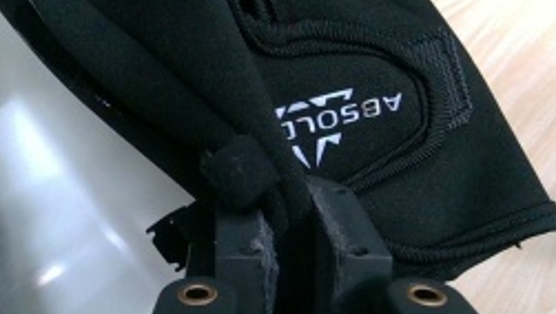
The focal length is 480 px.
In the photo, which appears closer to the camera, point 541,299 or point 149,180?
point 149,180

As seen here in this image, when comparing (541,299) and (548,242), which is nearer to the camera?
(541,299)

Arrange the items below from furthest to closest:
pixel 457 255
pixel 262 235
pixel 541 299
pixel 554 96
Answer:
1. pixel 554 96
2. pixel 541 299
3. pixel 457 255
4. pixel 262 235

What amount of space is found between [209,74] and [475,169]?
6.2 cm

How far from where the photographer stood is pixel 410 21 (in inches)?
4.22

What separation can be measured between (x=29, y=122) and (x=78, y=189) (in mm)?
53

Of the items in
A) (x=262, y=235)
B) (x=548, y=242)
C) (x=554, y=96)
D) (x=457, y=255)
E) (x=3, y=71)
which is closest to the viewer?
(x=262, y=235)

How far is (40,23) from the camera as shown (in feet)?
0.282

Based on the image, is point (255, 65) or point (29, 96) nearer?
point (255, 65)

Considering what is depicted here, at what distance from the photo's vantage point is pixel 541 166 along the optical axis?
0.361 m

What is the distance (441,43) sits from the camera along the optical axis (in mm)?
108

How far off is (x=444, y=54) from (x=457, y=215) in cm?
3.5

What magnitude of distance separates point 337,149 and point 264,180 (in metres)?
0.020

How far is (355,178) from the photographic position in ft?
0.328

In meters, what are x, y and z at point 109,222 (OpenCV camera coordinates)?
(-0.094, 0.036, 0.259)

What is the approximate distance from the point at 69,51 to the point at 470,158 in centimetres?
8.5

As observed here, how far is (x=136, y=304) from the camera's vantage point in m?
0.241

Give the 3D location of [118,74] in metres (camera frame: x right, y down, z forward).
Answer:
(-0.028, -0.015, 0.085)

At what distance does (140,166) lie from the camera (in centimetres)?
28.2

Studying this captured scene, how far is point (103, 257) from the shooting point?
0.815 ft

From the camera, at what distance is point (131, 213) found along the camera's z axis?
266 mm

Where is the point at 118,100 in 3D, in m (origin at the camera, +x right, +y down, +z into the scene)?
(-0.030, -0.010, 0.088)

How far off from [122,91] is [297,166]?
3.5cm
